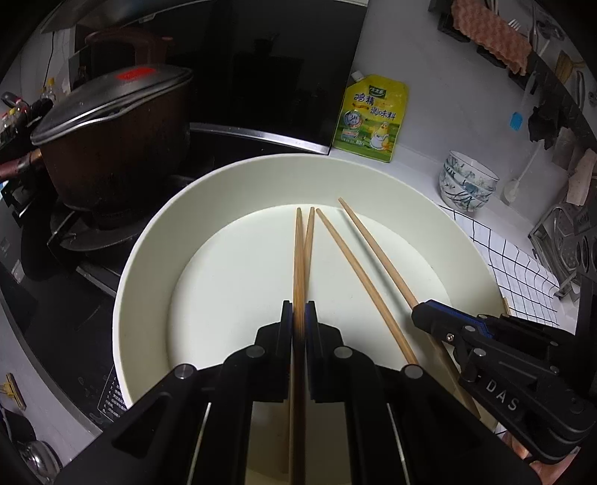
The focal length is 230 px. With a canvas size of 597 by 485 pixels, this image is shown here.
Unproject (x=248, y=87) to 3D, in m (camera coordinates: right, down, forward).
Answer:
(-0.092, -0.300, 0.336)

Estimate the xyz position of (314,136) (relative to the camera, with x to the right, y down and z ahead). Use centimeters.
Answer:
(3.0, -21.2, 38.9)

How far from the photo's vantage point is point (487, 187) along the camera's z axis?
29.3cm

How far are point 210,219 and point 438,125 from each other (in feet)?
1.557

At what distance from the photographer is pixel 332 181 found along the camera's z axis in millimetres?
233

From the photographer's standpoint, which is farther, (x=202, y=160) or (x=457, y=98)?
(x=457, y=98)

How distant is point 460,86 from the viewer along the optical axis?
0.281m

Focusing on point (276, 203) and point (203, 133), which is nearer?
point (276, 203)

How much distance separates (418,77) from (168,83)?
0.435 m

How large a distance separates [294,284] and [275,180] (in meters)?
0.104

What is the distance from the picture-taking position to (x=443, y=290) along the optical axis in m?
0.208

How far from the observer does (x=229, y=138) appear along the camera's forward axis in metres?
0.396

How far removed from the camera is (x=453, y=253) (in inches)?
7.83

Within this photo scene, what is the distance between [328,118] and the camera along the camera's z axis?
35.6 centimetres

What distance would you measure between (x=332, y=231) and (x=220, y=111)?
1.177 feet

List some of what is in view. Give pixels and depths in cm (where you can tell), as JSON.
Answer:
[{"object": "yellow seasoning pouch", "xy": [369, 119], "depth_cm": 38.1}, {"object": "metal rack", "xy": [567, 238]}, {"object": "dark lidded pot", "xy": [112, 123]}, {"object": "wooden chopstick", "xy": [298, 242], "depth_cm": 20.9}, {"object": "wide cream basin", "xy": [128, 283], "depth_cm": 10.3}]

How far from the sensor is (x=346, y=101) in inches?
14.43

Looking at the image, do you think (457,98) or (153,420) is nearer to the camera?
(153,420)
